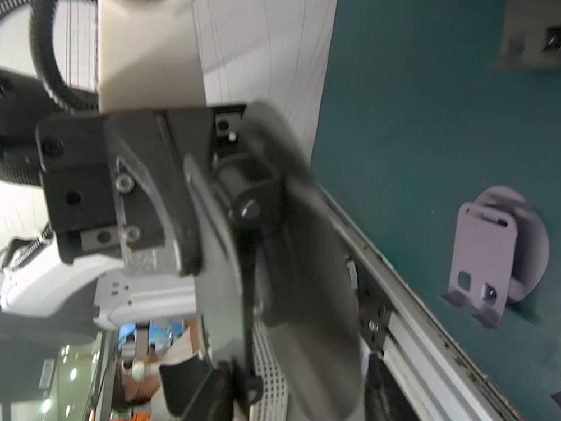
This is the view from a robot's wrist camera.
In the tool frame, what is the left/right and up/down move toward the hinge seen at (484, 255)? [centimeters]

14.7 cm to the right and 10.8 cm down.

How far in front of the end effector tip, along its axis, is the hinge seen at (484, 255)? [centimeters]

18.1 cm.

